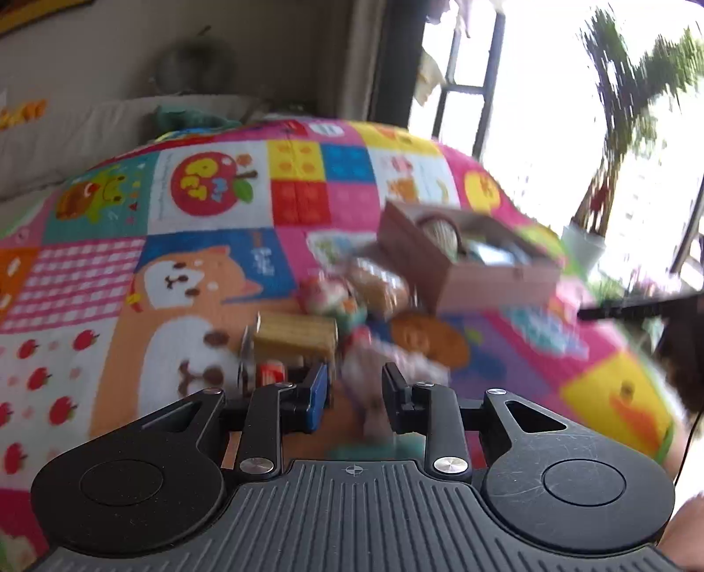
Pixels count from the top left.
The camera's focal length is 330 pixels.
| depth at pixel <150, 181> | 43.4 centimeters. |
| the wafer block located at <295, 336> depth | 25.2 centimeters. |
| straight-line distance the wafer block located at <295, 336> to pixel <98, 335> | 19.8 centimeters. |
